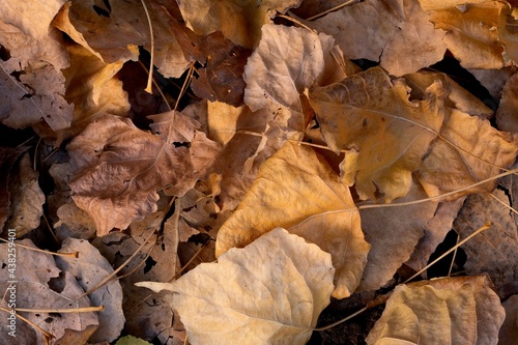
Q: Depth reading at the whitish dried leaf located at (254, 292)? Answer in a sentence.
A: In this image, the depth of the whitish dried leaf located at (254, 292) is roughly 34.0 cm.
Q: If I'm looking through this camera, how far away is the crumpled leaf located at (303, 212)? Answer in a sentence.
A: The crumpled leaf located at (303, 212) appears at a camera distance of 35.0 cm.
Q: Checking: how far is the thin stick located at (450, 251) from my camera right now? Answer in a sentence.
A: Relative to the camera, the thin stick located at (450, 251) sits at a depth of 36.8 cm.
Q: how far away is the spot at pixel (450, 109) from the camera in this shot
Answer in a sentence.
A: Along the camera's viewing axis, the spot at pixel (450, 109) is 36.0 cm out.
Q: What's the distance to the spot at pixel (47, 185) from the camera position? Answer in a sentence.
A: From where the picture was taken, the spot at pixel (47, 185) is about 38.0 cm away.
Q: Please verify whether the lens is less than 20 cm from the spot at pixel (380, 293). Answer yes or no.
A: no
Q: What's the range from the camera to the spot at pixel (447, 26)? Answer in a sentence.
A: The camera sees the spot at pixel (447, 26) at a depth of 35.8 cm.
